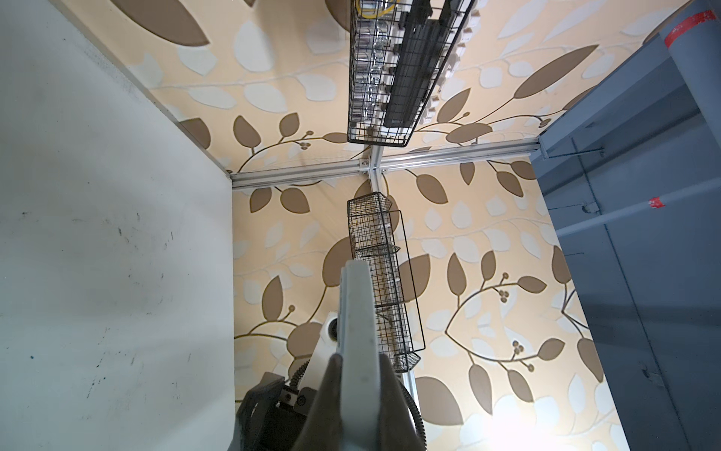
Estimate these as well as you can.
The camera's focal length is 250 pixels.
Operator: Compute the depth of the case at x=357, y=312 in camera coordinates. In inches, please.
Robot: 3.4 in
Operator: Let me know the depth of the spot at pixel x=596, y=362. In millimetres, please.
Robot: 673 mm
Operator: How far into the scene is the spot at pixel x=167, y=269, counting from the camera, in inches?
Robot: 15.7 in
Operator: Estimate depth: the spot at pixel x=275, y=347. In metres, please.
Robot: 0.654 m
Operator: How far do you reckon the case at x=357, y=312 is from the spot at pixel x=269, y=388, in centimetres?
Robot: 18.0 cm
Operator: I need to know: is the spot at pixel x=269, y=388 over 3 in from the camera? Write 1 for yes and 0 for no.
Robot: 1
